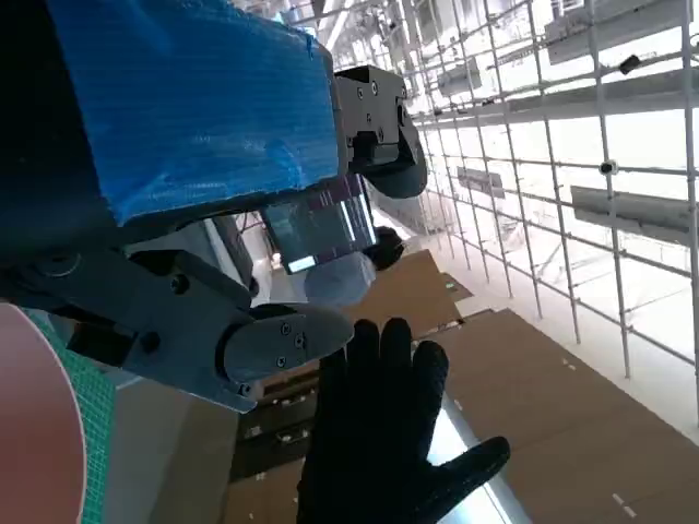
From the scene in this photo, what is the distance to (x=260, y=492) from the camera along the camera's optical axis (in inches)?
100.81

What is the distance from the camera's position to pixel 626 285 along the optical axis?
302.3 cm

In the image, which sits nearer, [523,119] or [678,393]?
[678,393]

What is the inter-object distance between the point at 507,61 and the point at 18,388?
12.696 feet

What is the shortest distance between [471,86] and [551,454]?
10.546 feet

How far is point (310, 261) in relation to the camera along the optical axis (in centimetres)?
154.5

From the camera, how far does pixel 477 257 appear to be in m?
4.774

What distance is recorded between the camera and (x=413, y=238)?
195.20 inches

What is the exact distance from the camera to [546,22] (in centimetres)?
293.5

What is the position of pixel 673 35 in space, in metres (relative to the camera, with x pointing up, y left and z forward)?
(1.165, -1.651, 2.158)

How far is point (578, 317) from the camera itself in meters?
3.497

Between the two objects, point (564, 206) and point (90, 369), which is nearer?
point (90, 369)

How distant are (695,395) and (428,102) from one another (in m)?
3.579

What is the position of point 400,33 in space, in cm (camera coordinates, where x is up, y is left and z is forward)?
(262.3, -59.1, 481.8)

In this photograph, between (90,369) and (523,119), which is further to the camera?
(523,119)

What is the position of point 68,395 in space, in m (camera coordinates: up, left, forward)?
(-0.096, 0.204, 0.309)

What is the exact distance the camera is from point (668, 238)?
8.417 ft

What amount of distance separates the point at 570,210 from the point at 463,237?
150.9cm

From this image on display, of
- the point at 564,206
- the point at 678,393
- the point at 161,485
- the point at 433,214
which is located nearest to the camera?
the point at 161,485

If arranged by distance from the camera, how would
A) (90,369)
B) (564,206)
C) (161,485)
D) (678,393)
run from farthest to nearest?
(564,206) → (678,393) → (161,485) → (90,369)

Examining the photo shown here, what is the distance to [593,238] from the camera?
320.6cm

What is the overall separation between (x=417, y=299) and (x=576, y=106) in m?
1.941

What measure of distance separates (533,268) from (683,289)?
144.3 centimetres
